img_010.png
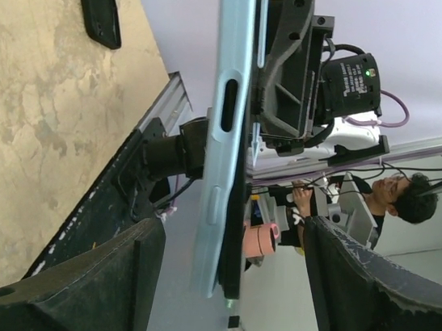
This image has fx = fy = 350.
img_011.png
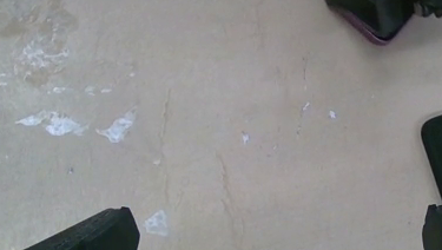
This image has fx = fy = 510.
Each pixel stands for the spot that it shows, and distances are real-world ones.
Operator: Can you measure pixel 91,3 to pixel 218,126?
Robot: 123 millimetres
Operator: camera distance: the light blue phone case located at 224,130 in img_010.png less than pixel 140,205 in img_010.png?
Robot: Yes
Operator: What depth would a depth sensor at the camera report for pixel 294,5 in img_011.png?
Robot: 398 millimetres
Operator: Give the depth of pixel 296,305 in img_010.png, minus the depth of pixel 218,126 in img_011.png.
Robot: 2078 millimetres
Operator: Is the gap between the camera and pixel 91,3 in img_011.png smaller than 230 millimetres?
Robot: No
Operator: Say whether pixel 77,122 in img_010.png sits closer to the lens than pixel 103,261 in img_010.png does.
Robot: No
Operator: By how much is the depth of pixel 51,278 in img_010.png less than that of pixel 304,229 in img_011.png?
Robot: 275 millimetres
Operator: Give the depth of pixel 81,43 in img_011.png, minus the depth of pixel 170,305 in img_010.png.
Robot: -193 millimetres
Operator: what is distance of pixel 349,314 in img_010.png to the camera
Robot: 83 millimetres
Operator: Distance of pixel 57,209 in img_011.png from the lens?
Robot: 343 millimetres
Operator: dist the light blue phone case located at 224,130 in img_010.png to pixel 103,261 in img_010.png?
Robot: 57 millimetres
